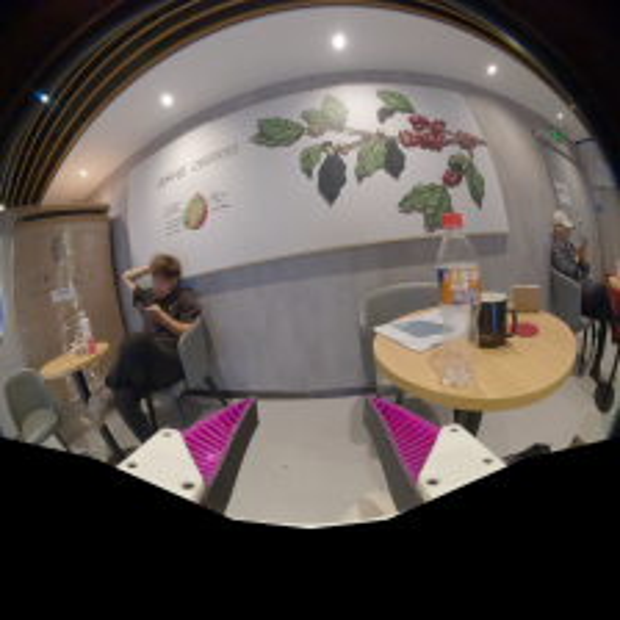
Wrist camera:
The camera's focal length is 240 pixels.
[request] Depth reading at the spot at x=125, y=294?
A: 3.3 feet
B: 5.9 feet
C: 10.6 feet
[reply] B: 5.9 feet
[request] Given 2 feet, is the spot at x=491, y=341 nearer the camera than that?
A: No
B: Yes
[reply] B: Yes
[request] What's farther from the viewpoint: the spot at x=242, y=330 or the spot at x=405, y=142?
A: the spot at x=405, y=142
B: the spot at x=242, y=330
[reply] B: the spot at x=242, y=330
